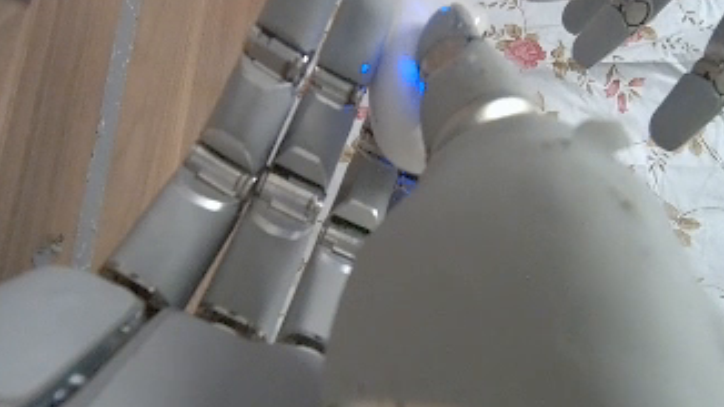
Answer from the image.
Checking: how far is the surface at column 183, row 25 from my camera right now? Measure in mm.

That's 442 mm.

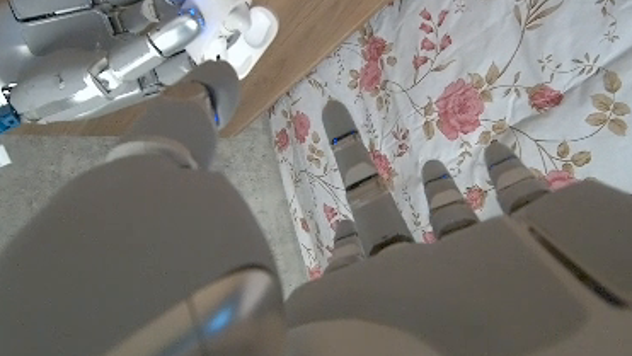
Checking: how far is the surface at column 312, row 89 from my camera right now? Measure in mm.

That's 809 mm.

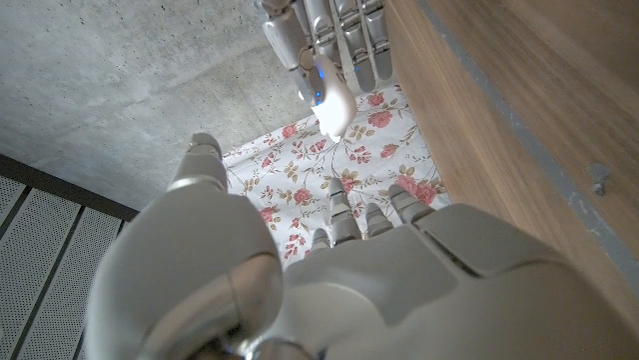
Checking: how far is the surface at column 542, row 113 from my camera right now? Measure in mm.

That's 195 mm.

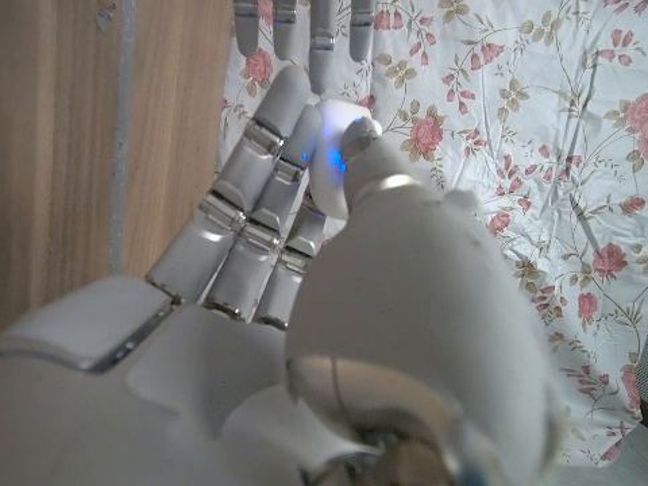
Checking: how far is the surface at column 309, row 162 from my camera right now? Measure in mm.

That's 133 mm.

